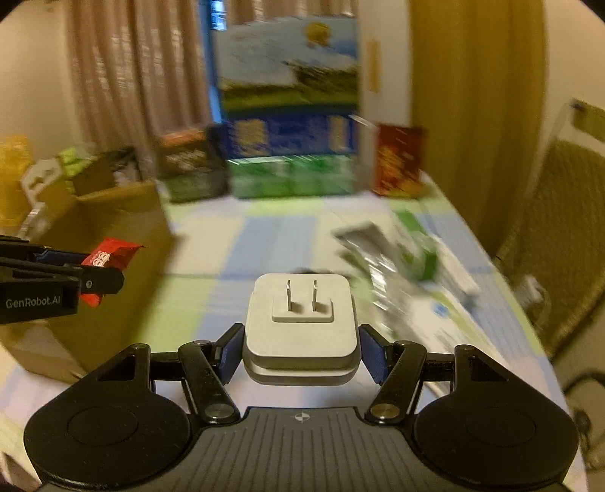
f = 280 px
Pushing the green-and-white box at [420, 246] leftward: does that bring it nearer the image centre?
yes
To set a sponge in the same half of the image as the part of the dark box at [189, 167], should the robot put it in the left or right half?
left
